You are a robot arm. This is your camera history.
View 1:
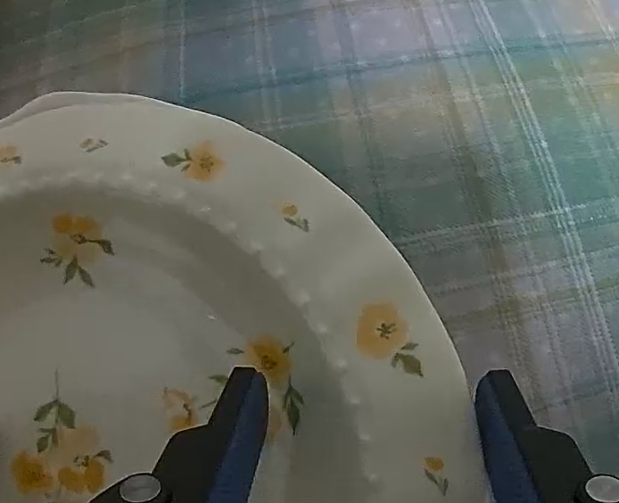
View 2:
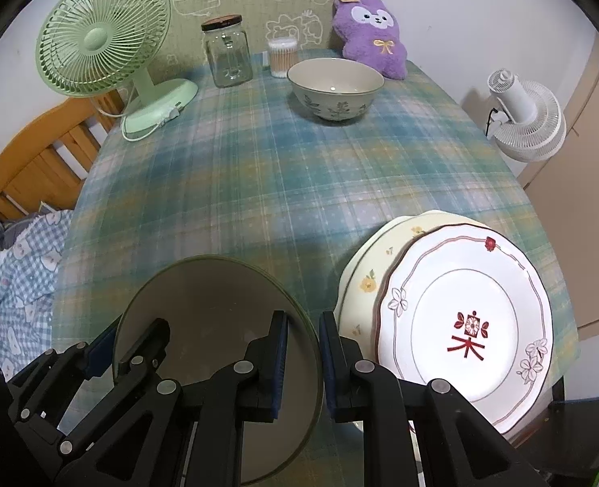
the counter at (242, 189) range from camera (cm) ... 26.6
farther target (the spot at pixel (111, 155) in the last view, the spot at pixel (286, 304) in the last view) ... spot at pixel (111, 155) in the last view
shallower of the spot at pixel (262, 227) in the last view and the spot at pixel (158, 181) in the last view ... spot at pixel (262, 227) in the last view
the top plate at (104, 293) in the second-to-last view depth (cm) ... 14.5
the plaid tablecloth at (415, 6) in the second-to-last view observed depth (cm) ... 20.1
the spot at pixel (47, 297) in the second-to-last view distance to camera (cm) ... 14.6
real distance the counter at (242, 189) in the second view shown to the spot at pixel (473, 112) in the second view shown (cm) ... 86.9
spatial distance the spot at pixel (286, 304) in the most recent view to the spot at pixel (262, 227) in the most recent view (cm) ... 13.8
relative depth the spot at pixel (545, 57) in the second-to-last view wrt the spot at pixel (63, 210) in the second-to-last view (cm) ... 4.6
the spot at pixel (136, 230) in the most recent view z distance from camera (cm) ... 25.0
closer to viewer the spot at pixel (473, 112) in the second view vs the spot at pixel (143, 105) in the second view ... spot at pixel (143, 105) in the second view
